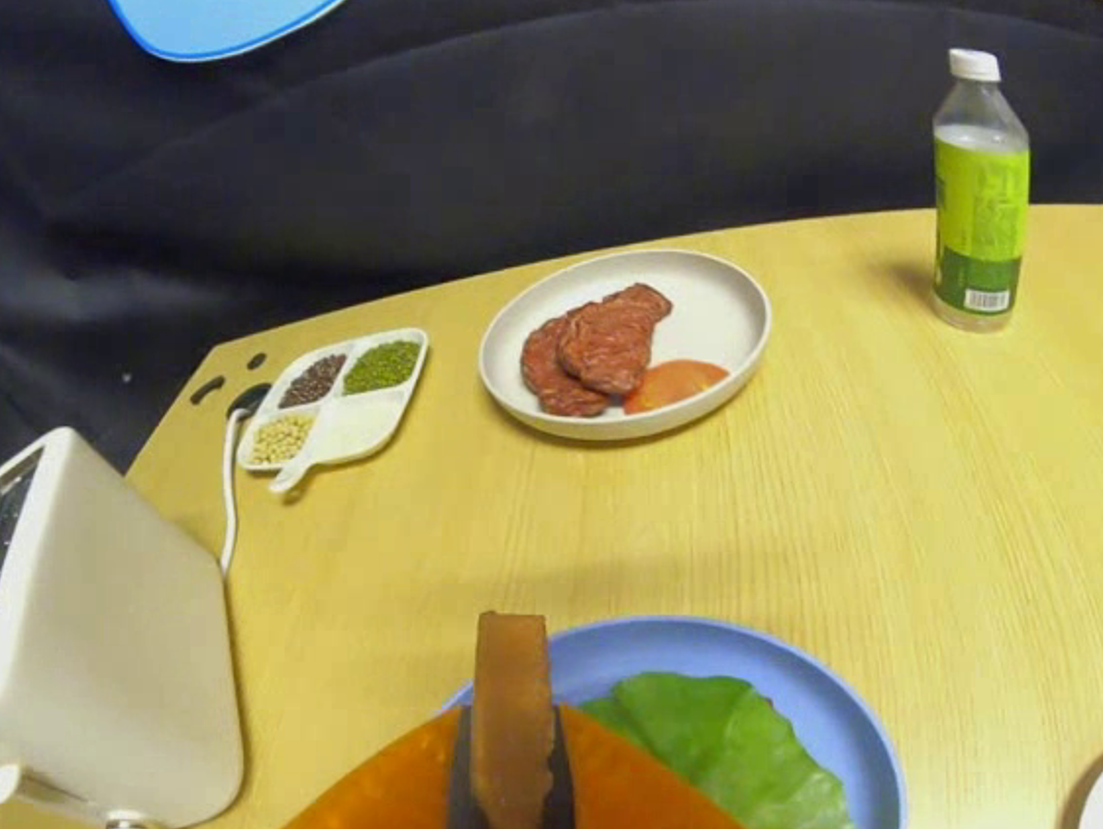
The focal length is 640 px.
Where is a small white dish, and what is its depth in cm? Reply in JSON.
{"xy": [717, 321], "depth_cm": 43.3}
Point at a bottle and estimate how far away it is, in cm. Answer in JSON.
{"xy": [980, 134], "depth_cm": 24.8}
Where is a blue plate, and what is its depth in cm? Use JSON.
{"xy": [613, 651], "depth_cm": 26.0}
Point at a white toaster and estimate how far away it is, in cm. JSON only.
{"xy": [63, 684], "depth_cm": 19.8}
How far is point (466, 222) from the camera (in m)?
0.612
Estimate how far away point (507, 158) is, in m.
0.547
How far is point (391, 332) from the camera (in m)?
0.548
